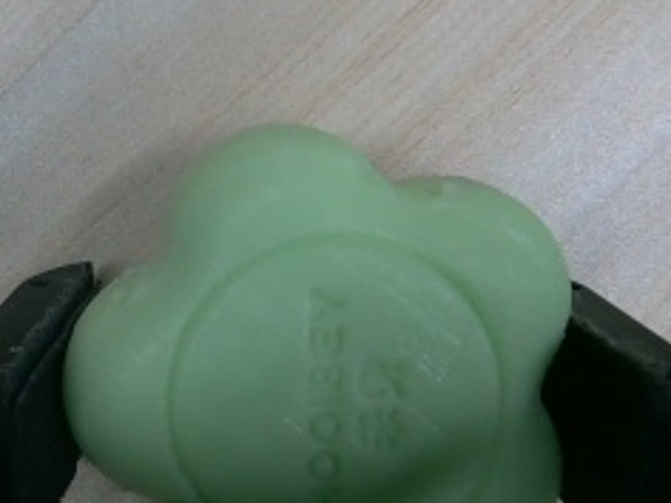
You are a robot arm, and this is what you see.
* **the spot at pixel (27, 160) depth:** 0.097 m.
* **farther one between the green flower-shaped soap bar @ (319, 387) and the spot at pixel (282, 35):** The spot at pixel (282, 35).
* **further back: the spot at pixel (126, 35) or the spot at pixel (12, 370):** The spot at pixel (126, 35).
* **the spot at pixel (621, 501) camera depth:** 0.076 m.
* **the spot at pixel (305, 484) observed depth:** 0.071 m.
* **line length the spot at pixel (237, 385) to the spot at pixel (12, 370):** 0.024 m.
